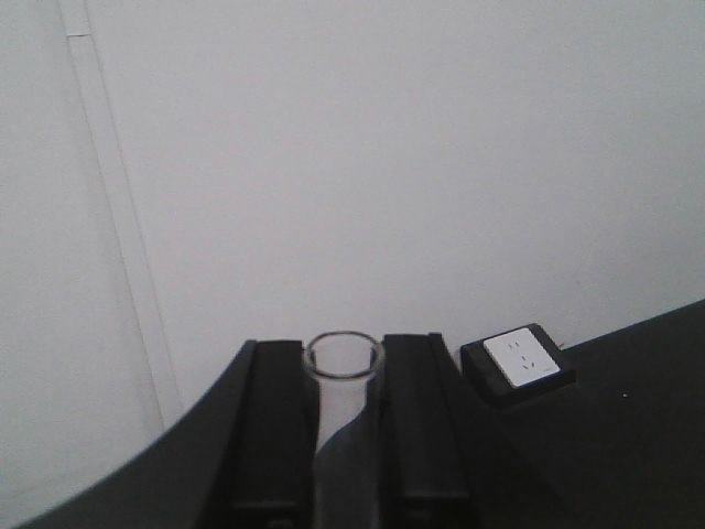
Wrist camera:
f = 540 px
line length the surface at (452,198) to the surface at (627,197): 35 cm
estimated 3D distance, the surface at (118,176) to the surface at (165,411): 30 cm
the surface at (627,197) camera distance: 92 cm
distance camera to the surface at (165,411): 69 cm
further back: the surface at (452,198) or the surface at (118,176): the surface at (452,198)
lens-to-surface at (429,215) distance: 78 cm
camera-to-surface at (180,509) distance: 7 cm
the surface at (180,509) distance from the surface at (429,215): 74 cm
